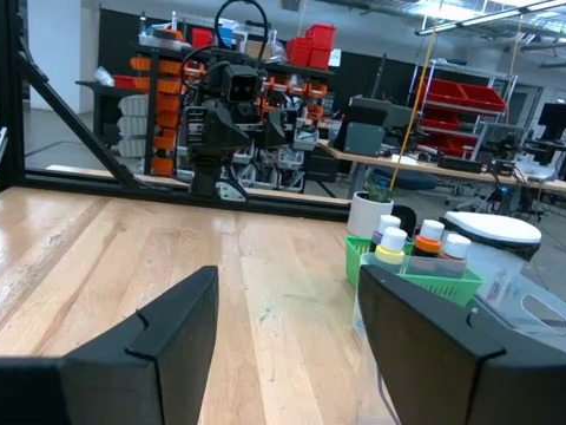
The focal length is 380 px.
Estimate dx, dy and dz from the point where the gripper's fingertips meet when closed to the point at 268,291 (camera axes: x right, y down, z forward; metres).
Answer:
(-0.021, 0.079, 0.368)

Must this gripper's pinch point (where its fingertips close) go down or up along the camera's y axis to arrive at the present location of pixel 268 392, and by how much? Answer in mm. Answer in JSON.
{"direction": "down", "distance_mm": 132}

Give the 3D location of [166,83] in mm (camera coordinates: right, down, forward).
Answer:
(-797, -883, 2544)

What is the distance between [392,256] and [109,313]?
32.1 centimetres

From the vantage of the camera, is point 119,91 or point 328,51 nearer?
point 328,51

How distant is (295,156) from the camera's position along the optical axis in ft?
7.82

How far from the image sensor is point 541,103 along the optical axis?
5.24m

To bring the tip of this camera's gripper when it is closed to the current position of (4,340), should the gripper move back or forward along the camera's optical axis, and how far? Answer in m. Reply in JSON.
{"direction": "forward", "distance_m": 0.199}

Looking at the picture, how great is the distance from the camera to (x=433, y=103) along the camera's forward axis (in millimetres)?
4810

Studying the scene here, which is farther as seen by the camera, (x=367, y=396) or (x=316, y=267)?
(x=316, y=267)

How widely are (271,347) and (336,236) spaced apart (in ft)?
1.19

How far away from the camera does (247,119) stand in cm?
57.3

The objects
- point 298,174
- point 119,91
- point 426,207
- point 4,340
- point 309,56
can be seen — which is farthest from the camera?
point 426,207

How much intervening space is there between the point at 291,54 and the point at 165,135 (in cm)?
105.4

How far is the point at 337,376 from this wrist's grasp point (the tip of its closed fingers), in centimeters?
28.3

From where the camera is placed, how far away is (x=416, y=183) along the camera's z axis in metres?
3.43

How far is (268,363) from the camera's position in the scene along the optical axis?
353 mm

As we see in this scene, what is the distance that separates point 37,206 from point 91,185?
11.3 centimetres

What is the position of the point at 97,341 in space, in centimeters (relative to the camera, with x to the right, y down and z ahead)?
(-3.1, 2.2, 6.1)

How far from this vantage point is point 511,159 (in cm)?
309.2

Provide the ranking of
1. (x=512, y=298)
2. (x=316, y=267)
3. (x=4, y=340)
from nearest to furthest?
(x=4, y=340), (x=512, y=298), (x=316, y=267)

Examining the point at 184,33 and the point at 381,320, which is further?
the point at 184,33

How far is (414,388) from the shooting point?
0.259ft

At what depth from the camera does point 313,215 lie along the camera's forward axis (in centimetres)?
78.5

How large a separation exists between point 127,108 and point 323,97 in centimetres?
142.5

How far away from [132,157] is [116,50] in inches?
82.14

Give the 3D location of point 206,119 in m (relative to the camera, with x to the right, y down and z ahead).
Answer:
(-0.108, -0.131, 0.531)
